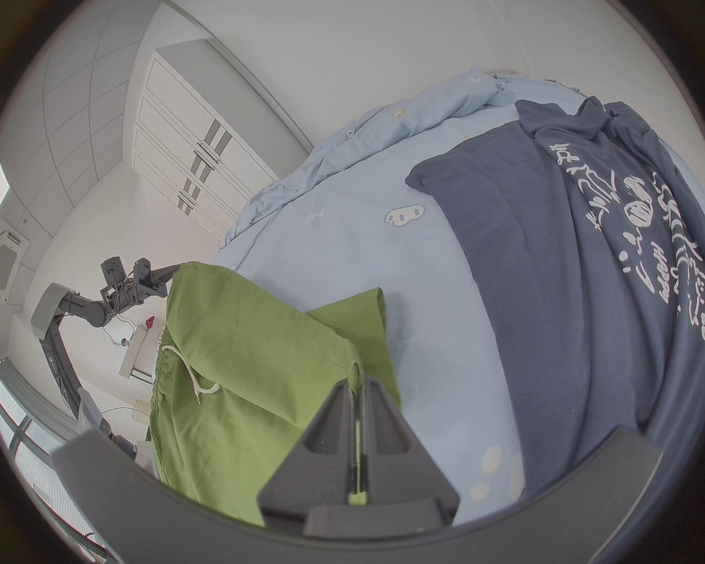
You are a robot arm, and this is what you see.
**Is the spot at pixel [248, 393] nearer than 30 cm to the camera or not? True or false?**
True.

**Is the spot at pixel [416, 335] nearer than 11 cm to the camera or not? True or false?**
False.

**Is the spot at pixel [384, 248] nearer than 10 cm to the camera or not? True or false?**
False.

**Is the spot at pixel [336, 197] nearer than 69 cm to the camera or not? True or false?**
True.

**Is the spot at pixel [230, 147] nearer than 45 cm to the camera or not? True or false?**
False.

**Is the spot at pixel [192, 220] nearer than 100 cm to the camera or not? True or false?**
False.

